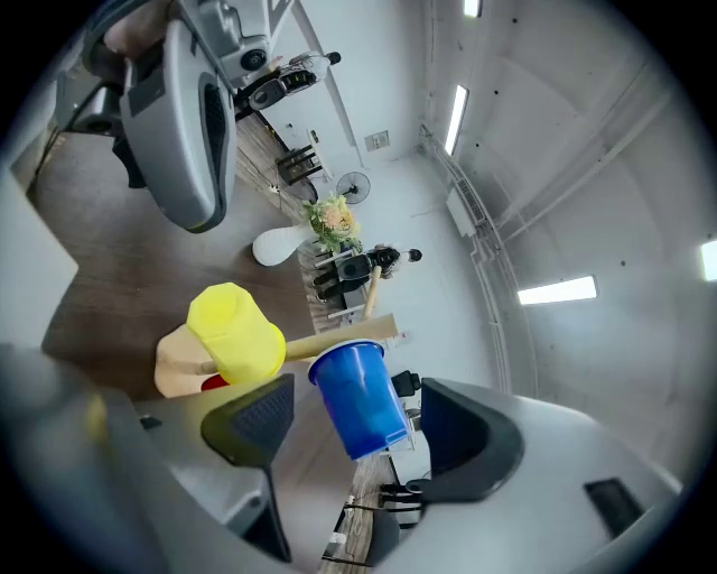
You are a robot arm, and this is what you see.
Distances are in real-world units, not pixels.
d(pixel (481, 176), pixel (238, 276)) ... 375 centimeters.
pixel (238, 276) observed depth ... 37 centimeters.
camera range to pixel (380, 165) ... 352 centimeters.
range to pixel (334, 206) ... 38 centimeters.
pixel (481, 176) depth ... 226 centimeters.
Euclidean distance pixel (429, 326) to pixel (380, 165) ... 386 centimeters.
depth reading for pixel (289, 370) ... 44 centimeters.
